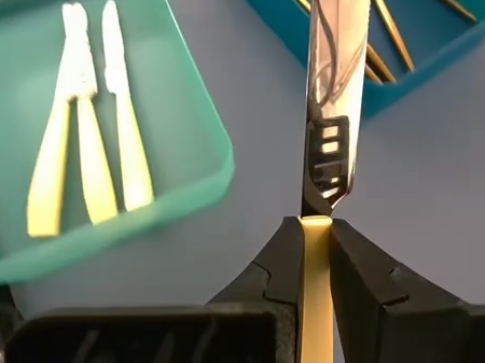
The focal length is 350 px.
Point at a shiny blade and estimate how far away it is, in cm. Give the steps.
Position in the image: (341, 1)
Endpoints: (307, 93), (361, 97)
Apparent span = sqrt((361 - 307)**2 + (97 - 93)**2) = 54 px
Actual span ~ 1.5 cm
Distance from the camera = focal length * actual span / apparent span = 350 * 1.5 / 54 = 9.7 cm
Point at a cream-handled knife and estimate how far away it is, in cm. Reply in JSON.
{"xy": [137, 185], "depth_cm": 25.6}
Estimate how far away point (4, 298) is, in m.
0.239
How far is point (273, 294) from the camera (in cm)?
6.1
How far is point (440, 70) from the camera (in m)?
0.316
